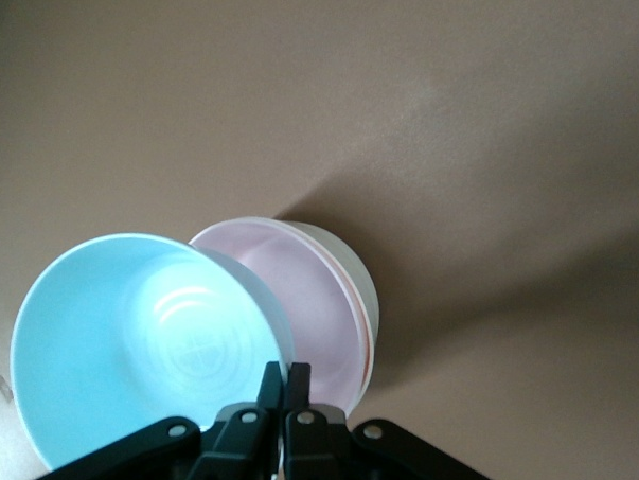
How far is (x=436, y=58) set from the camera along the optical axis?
19.5cm

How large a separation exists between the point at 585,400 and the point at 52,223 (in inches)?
15.99

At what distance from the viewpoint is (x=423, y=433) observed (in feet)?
0.785

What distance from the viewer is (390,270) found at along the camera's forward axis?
0.744 ft

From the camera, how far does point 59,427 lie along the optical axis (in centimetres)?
16.9

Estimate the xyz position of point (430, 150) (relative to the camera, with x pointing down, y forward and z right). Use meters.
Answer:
(-0.044, 0.205, 0.055)

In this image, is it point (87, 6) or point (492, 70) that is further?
point (87, 6)

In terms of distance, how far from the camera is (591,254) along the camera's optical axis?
7.22 inches

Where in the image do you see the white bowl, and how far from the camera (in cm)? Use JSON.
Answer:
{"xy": [355, 274], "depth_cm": 20.5}

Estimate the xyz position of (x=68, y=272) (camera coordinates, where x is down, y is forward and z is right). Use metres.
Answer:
(0.013, 0.163, -0.101)

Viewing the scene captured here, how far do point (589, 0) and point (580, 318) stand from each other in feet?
0.449

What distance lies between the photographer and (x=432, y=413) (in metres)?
0.233

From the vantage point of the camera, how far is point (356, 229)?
0.758 feet

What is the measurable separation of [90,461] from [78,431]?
0.092 m

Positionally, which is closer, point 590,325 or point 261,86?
point 590,325

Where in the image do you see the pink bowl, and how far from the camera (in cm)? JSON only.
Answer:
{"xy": [320, 301], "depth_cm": 23.8}

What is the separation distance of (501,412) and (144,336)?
0.188m

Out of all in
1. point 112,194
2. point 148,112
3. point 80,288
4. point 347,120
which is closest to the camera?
point 80,288

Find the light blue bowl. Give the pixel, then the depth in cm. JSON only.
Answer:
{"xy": [135, 343], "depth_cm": 19.8}

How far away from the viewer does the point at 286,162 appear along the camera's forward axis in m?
0.241
